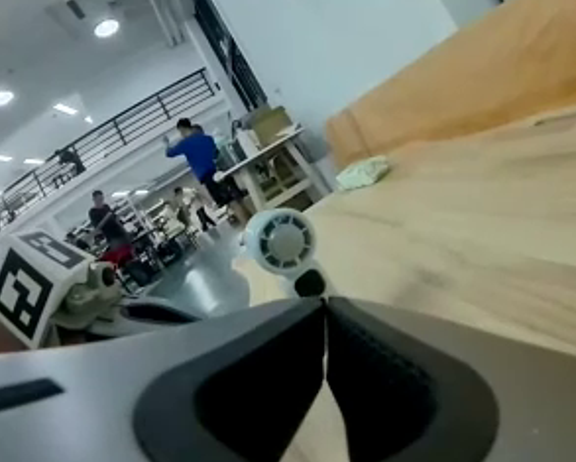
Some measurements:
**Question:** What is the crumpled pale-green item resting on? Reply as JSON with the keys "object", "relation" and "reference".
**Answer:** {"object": "crumpled pale-green item", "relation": "on", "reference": "light wooden surface"}

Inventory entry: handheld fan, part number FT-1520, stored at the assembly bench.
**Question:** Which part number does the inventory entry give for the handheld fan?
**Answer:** The part number is FT-1520.

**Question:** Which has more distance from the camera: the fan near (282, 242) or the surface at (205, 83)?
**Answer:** the surface at (205, 83)

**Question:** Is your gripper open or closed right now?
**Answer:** My gripper is closed, with its finger tips together.

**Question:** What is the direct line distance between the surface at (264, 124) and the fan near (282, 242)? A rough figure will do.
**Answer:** about 1.8 m

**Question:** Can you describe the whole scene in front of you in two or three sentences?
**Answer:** I'm looking across a light wooden work surface, with the dark fingers of my gripper in the foreground. Beyond it is a large indoor space where several people are standing among tables and equipment. A raised walkway with a dark railing runs along the upper left, under bright ceiling lights.

